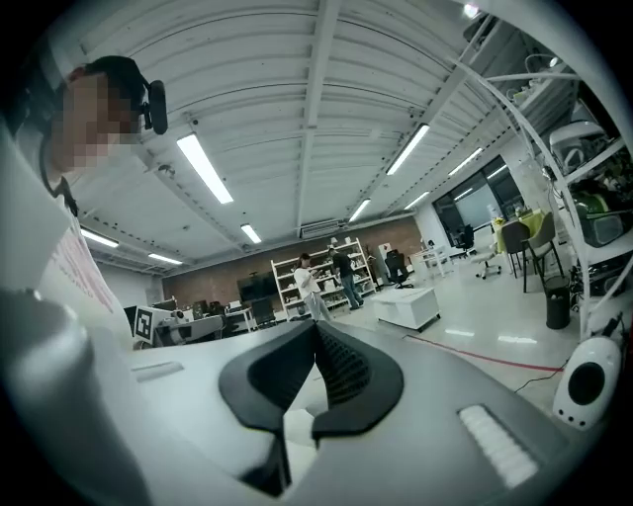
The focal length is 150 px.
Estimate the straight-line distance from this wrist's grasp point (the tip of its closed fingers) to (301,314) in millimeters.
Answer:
4632

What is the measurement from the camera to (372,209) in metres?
4.912

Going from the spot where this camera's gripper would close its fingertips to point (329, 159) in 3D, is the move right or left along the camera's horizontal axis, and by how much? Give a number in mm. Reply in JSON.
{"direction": "right", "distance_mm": 245}

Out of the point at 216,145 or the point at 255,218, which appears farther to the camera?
the point at 255,218

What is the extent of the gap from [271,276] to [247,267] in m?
0.868

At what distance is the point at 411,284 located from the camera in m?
3.785

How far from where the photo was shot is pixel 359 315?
9.977 ft

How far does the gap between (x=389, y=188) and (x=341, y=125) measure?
2821 millimetres

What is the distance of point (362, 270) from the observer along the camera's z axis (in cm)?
493.0

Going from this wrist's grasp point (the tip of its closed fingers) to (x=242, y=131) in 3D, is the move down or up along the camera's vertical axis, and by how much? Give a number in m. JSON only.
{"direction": "up", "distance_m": 1.453}

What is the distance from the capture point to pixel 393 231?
523.0 centimetres

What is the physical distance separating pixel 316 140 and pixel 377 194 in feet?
9.430

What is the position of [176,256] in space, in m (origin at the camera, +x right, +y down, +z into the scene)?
(-4.367, 0.263, 3.716)

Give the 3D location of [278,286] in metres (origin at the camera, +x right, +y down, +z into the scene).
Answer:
(-1.117, 1.128, 4.314)

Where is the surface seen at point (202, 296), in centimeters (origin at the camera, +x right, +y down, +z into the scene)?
(-367.1, 158.1, 406.0)

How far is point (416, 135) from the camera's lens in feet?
5.662

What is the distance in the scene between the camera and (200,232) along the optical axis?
320.2cm

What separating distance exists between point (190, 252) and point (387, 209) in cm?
680.0

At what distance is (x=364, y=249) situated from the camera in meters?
5.008

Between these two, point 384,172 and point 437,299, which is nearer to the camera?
point 437,299

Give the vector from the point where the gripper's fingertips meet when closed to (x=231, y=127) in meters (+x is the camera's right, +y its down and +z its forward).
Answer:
(-0.970, -1.450, 1.230)

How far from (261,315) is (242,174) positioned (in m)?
3.042

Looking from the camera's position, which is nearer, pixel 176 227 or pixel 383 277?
pixel 176 227

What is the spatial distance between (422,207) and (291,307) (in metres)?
5.766

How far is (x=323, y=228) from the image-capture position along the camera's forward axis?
489.6 centimetres

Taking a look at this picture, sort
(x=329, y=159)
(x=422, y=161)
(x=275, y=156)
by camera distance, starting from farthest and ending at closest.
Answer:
(x=422, y=161) > (x=329, y=159) > (x=275, y=156)

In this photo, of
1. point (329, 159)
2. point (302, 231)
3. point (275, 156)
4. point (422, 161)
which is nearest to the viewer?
point (275, 156)
